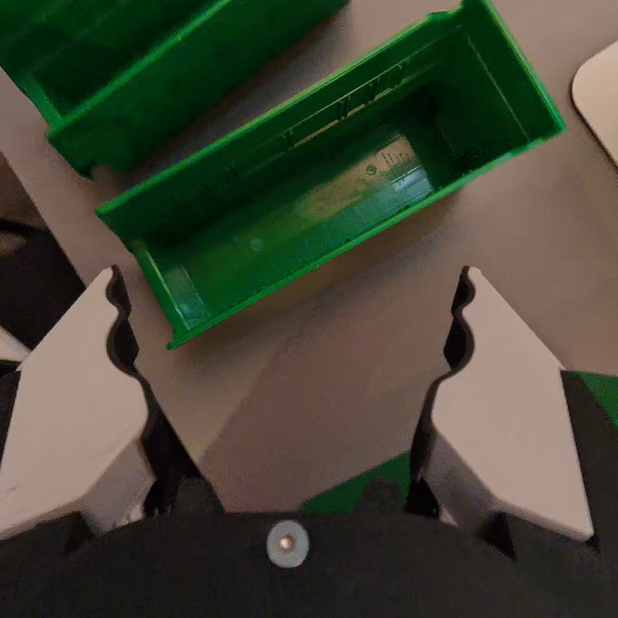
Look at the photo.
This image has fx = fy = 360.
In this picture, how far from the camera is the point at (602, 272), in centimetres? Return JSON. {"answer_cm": 32.3}
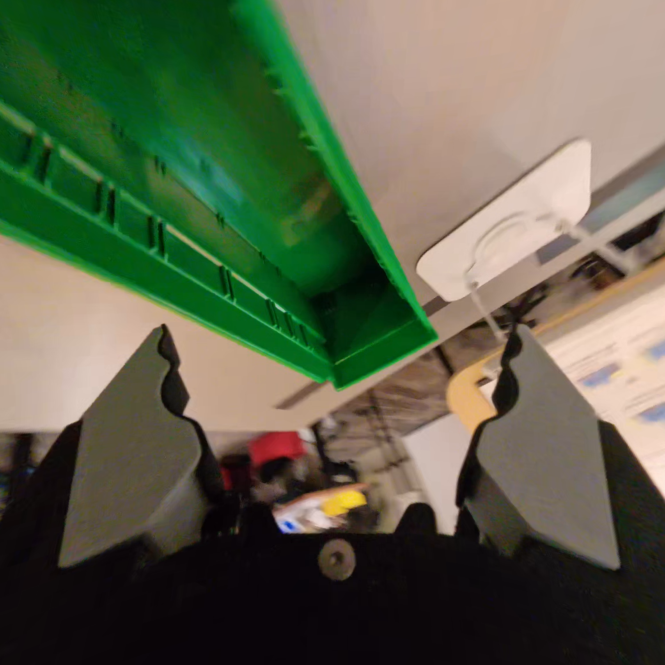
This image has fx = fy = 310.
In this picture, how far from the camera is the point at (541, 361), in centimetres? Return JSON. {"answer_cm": 9.8}
